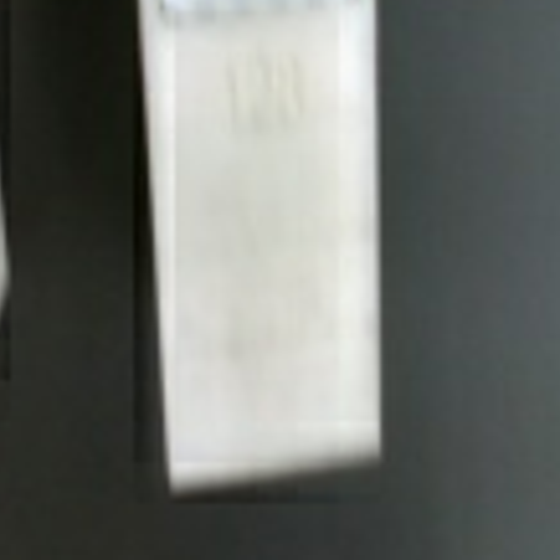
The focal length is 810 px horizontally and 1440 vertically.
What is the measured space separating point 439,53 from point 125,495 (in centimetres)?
7.2

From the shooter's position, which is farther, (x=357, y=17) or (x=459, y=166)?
(x=459, y=166)

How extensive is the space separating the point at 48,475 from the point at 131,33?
0.049 m

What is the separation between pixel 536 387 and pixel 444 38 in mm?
43

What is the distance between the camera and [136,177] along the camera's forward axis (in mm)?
138

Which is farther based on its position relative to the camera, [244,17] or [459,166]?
[459,166]

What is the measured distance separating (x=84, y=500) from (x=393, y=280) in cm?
6.0

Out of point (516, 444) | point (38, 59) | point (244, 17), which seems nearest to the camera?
point (244, 17)

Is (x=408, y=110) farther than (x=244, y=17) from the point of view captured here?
Yes

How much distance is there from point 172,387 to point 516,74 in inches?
2.67

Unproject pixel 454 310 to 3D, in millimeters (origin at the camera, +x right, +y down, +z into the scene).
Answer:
(32, 3, 148)

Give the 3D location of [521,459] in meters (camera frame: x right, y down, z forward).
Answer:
(0.045, 0.019, 0.156)

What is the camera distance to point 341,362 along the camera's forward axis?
0.115 meters

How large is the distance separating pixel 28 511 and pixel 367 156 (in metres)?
0.078

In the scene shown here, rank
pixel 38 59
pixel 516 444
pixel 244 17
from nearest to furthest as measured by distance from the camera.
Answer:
pixel 244 17, pixel 38 59, pixel 516 444

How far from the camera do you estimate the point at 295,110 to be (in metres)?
0.106

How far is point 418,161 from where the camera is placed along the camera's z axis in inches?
5.57

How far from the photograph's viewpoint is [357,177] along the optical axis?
109 mm

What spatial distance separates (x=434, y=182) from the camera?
143 millimetres

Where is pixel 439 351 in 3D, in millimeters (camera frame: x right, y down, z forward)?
(29, 7, 150)

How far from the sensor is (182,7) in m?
0.102

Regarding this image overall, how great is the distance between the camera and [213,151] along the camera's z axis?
10.7cm

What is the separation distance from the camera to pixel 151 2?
0.102 meters
